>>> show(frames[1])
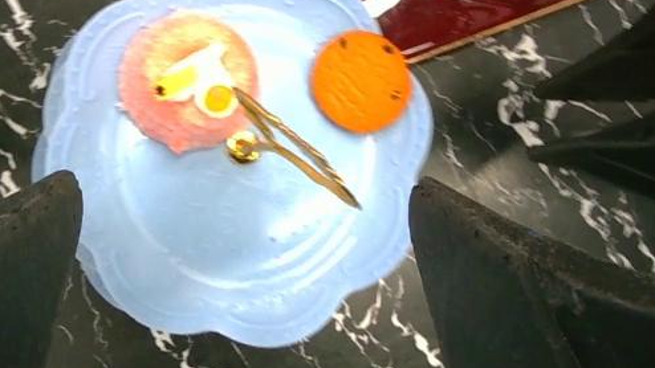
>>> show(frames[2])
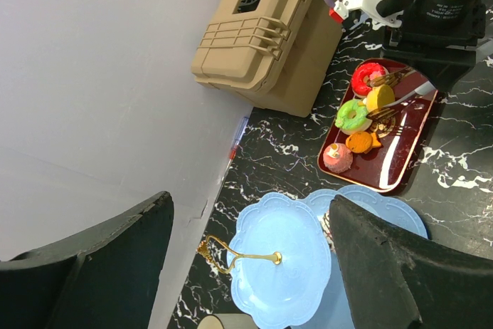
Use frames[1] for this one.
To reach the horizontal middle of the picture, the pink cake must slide right.
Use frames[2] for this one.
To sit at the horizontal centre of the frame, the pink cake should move left.
